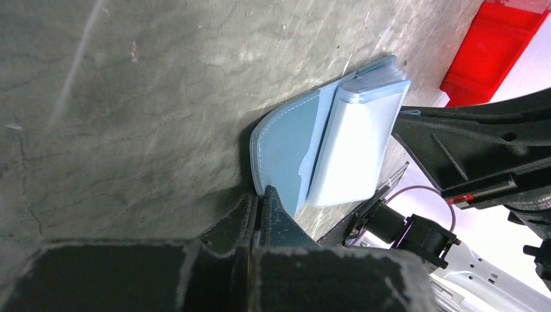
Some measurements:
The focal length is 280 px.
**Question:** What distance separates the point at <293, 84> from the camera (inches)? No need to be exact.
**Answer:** The camera sees the point at <293, 84> at a depth of 5 in.

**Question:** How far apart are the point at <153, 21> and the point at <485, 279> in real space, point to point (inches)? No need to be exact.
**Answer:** Taking depth into account, the point at <153, 21> and the point at <485, 279> are 22 in apart.

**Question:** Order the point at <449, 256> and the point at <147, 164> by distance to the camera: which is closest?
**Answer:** Of the point at <449, 256> and the point at <147, 164>, nearest the camera position is the point at <147, 164>.

